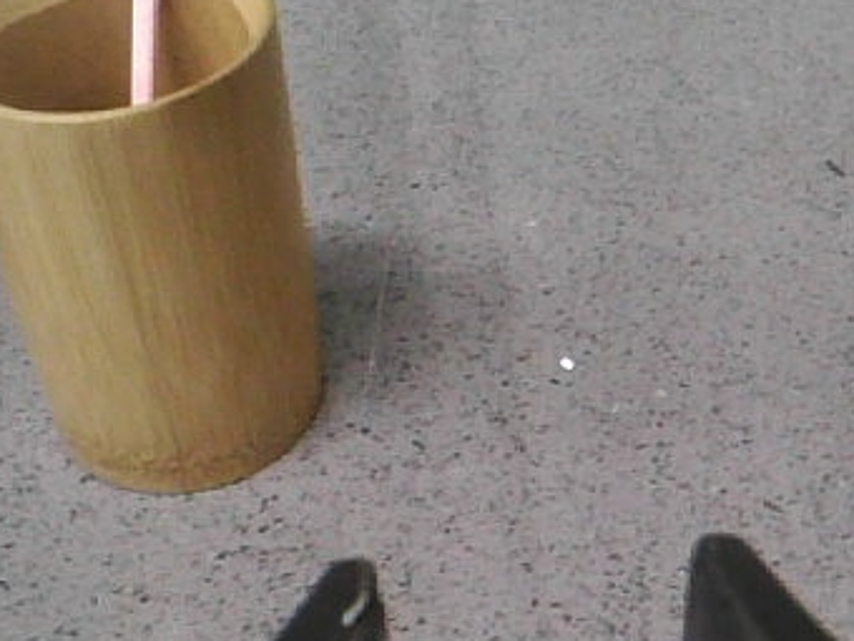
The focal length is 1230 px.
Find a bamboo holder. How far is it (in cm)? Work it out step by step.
Pixel: (146, 224)
Edges: (2, 267), (297, 162)
Size in the image = √((297 - 2)² + (267 - 162)²) = 313 px
Physical size ≈ 7.5 cm
Distance from the camera = focal length · physical size / size in the image = 1230 · 7.5 / 313 = 29.5 cm
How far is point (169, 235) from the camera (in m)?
0.29
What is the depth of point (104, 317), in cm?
30.3
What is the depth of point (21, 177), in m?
0.28
